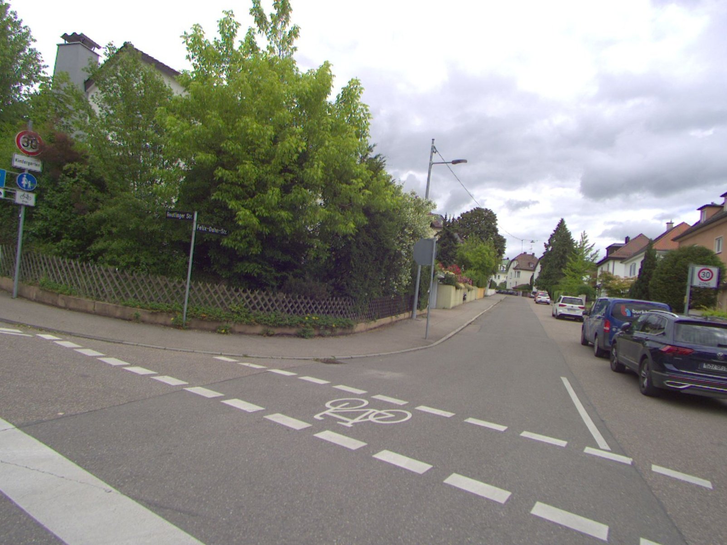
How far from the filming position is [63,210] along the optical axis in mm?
11781

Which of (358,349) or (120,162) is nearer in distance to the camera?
(358,349)

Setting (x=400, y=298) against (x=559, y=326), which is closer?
(x=400, y=298)

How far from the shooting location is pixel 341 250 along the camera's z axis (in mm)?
13284

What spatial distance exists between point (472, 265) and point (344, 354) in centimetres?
5040

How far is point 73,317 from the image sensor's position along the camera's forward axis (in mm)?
9814

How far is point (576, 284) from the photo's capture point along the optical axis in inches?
3006

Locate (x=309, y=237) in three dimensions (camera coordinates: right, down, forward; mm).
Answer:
(-1671, -1048, 13969)

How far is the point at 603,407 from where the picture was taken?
24.4ft

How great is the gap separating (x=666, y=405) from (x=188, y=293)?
10147 millimetres

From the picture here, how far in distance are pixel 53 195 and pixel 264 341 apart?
6728mm

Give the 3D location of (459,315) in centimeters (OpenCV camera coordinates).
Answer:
(565, 248, 2643)

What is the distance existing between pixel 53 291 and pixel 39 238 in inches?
86.1

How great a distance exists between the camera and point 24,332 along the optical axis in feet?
26.3

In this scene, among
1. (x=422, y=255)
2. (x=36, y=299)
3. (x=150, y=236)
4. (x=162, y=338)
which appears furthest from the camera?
(x=422, y=255)

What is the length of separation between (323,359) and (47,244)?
8128mm

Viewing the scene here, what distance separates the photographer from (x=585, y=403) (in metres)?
7.62

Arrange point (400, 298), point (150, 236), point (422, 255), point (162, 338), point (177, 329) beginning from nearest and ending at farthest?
point (162, 338)
point (177, 329)
point (150, 236)
point (422, 255)
point (400, 298)

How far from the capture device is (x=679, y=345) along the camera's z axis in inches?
321

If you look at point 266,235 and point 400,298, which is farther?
point 400,298

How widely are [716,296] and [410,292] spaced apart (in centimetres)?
2032

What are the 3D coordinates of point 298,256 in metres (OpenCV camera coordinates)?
(-1.84, -0.42, 12.66)

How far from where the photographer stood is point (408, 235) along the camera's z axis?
17513mm
